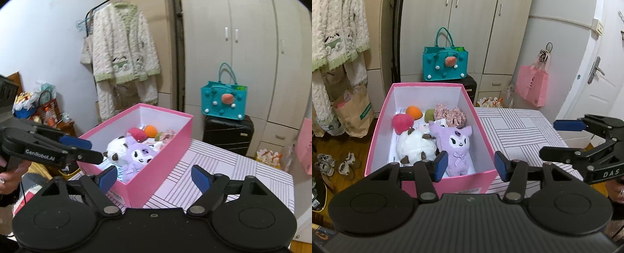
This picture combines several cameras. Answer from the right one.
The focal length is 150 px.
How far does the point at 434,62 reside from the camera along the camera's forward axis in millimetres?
841

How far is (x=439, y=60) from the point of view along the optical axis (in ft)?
2.77

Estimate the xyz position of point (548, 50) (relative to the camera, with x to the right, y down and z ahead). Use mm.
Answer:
(607, -535, 908)

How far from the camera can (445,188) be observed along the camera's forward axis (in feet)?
0.66

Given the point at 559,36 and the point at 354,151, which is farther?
the point at 354,151

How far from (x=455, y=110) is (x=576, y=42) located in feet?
2.97

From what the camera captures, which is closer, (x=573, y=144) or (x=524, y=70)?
(x=524, y=70)

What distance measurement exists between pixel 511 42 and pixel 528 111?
853 millimetres

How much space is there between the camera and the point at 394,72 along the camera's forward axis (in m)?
1.14

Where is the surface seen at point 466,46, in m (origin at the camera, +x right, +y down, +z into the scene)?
(-0.026, -0.573, 1.025)

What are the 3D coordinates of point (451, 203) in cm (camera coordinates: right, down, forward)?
(-0.7, 3.4, 5.2)

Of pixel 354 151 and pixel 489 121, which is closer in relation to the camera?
pixel 489 121

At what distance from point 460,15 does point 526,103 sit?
0.91 m

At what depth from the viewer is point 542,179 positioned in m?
0.08

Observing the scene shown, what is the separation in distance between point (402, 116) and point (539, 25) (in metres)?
1.26

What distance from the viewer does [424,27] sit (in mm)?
821

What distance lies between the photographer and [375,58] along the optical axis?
2.977 ft

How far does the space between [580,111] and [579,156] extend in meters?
1.15

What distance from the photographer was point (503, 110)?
54.7 cm

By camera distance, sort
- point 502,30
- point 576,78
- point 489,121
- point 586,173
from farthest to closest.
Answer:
point 502,30, point 576,78, point 489,121, point 586,173

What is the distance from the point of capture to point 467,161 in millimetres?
284

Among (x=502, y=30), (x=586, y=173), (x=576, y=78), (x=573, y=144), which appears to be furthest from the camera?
(x=573, y=144)

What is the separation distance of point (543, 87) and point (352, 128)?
55.68 inches
